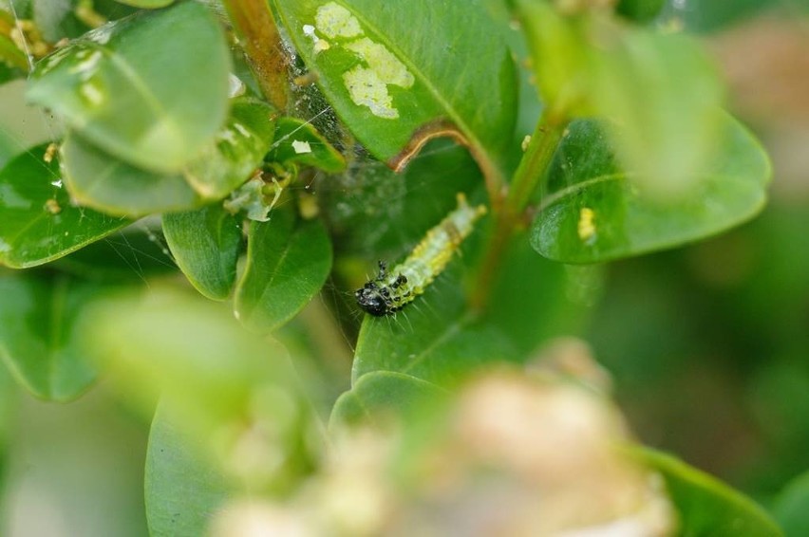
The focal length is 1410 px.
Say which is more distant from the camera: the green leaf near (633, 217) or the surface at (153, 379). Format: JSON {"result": "green leaf near (633, 217)"}
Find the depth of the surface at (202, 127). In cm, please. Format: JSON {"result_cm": 10.1}
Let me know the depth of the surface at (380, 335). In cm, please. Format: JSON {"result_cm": 12.5}
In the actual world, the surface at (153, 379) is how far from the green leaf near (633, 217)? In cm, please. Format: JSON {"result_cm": 4.3}
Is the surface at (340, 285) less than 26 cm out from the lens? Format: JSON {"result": true}
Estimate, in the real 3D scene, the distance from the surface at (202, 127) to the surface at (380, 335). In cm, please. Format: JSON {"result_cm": 3.1}
